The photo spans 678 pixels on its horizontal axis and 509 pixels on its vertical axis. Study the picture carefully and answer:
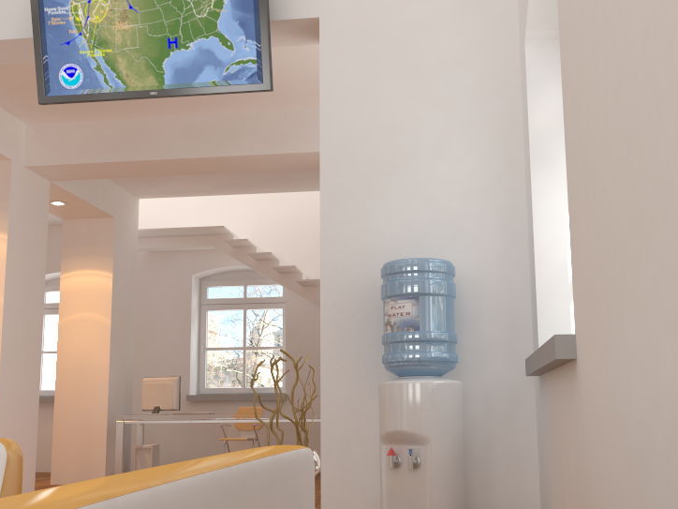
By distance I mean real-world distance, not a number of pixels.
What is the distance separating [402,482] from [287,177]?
5.97m

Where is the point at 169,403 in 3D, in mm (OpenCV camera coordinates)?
(-1858, 1638, 9123)

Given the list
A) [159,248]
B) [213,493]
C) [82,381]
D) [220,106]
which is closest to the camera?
[213,493]

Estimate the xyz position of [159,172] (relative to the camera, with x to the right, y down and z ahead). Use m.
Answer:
(-1.68, -0.77, 7.82)

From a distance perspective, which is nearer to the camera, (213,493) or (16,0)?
(213,493)

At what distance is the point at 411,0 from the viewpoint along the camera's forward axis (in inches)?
187

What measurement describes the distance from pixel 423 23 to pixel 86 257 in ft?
19.9

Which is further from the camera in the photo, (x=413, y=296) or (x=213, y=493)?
(x=413, y=296)

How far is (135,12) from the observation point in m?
4.78

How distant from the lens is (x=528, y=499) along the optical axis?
4.15 metres

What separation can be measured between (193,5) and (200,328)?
7321 mm

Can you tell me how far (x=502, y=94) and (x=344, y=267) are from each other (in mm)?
1286

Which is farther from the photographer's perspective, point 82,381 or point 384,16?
point 82,381

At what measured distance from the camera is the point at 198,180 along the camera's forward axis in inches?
377

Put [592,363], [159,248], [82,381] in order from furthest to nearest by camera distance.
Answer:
[159,248], [82,381], [592,363]

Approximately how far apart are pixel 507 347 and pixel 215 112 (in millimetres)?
4087

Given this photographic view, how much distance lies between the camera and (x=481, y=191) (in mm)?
4481

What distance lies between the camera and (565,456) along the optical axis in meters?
3.06

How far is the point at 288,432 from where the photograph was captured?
10.8 metres

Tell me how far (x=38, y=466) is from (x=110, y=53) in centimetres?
800

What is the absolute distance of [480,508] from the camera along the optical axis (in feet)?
13.7

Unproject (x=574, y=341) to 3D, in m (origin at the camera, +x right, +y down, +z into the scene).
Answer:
(0.77, 0.28, 2.69)

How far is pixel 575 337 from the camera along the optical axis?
2691 millimetres
